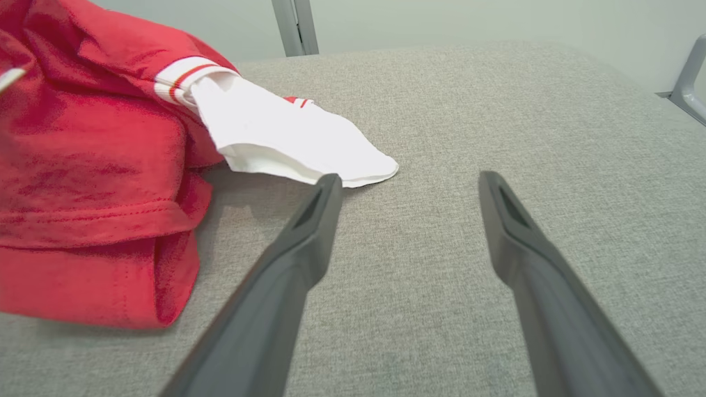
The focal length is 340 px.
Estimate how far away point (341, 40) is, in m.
0.771
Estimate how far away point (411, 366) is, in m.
0.159
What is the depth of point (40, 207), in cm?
15.7
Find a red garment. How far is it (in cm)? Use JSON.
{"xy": [83, 148], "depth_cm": 16.8}
